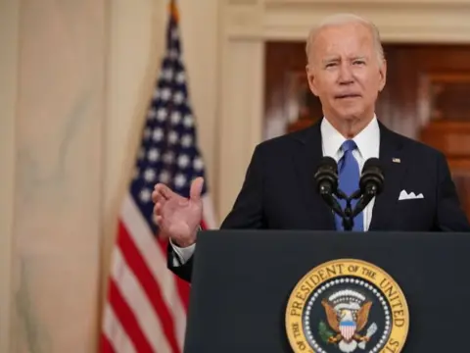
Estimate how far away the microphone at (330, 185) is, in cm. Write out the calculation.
Opposite edges: (328, 156), (335, 213)
Real span across the view ≈ 12.4 cm
Span in pixels = √((335 - 328)² + (213 - 156)²) = 57 px
Focal length ≈ 1850 px
Distance = focal length × real span / span in pixels = 1850 × 12.4 / 57 = 402.5 cm
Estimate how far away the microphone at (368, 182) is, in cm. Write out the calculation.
Opposite edges: (375, 157), (358, 214)
Real span across the view ≈ 12.8 cm
Span in pixels = √((375 - 358)² + (214 - 157)²) = 59 px
Distance = focal length × real span / span in pixels = 1850 × 12.8 / 59 = 401.4 cm
